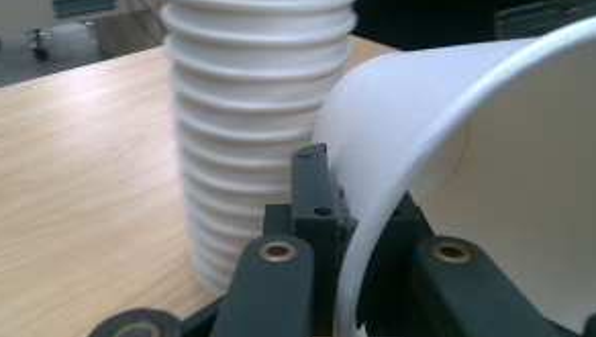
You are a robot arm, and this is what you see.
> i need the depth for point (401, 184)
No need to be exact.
Approx. 7 cm.
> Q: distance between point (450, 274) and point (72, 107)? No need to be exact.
Approx. 45 cm.
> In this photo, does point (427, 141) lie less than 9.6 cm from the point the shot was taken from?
Yes.
